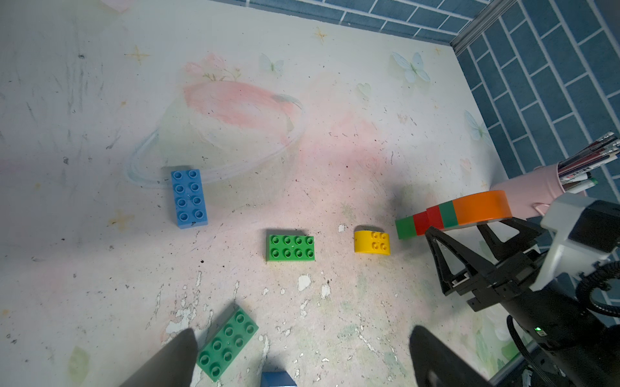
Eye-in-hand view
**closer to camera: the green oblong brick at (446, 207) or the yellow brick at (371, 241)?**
the green oblong brick

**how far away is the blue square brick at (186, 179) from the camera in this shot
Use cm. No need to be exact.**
26 centimetres

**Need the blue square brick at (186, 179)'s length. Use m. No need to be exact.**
0.07 metres

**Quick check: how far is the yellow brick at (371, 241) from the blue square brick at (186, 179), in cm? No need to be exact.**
27 centimetres

